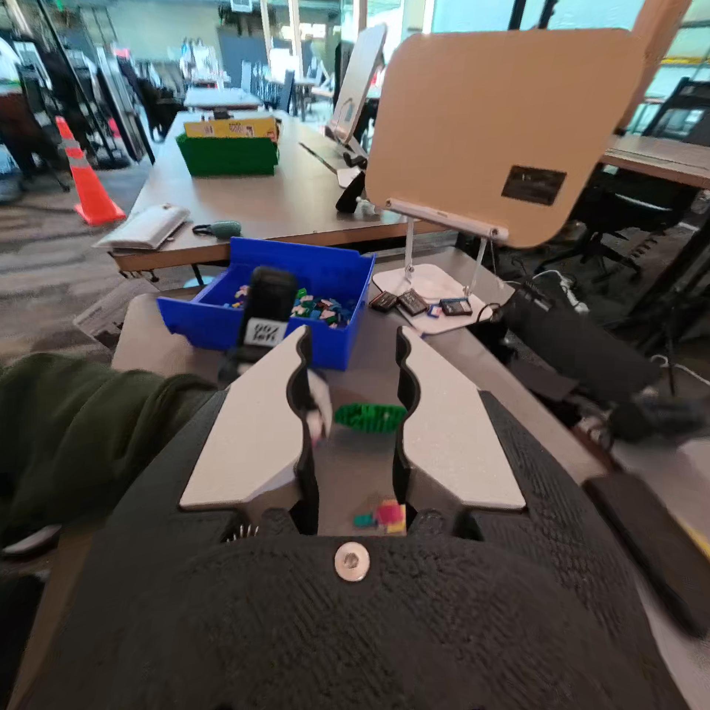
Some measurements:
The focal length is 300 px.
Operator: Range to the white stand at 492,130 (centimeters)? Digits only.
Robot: 41.9
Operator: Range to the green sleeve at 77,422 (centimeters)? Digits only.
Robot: 26.9
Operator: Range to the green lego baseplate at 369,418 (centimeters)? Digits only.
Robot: 34.5
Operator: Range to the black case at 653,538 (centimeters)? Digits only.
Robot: 28.2
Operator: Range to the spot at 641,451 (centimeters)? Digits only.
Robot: 36.8
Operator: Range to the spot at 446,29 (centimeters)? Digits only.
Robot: 441.5
